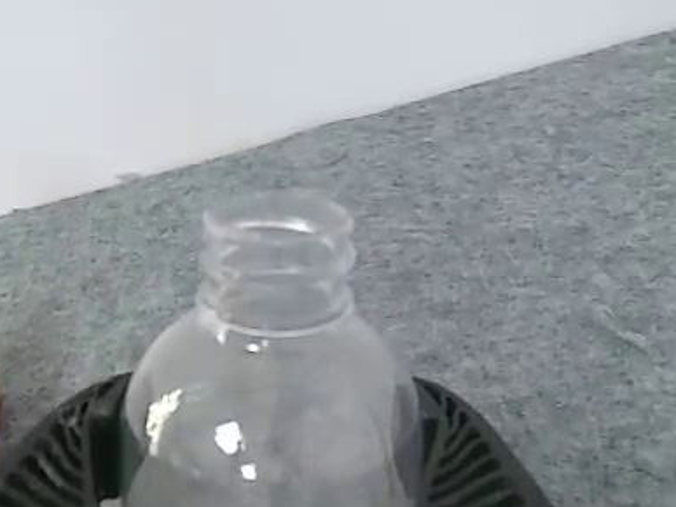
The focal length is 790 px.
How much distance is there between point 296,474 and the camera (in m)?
0.11

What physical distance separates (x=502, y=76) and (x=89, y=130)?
9.62 inches

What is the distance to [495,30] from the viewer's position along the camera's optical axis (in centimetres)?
45.8

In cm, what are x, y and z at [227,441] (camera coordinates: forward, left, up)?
(10.7, 1.5, -2.6)

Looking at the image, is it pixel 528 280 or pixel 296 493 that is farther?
pixel 528 280

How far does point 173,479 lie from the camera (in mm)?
108

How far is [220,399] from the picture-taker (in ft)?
0.36

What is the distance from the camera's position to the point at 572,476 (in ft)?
0.88

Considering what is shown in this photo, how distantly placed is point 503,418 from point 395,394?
0.19 meters

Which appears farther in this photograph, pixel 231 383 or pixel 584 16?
pixel 584 16

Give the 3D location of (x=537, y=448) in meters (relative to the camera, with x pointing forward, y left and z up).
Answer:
(0.279, -0.068, -0.067)

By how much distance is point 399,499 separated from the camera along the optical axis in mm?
112

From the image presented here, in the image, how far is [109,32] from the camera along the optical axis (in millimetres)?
409

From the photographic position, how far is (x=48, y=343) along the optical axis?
0.36 metres

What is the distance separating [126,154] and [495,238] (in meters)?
0.22

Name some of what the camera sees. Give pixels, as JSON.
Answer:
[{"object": "open bottle", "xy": [273, 324]}]

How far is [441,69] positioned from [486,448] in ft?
1.26
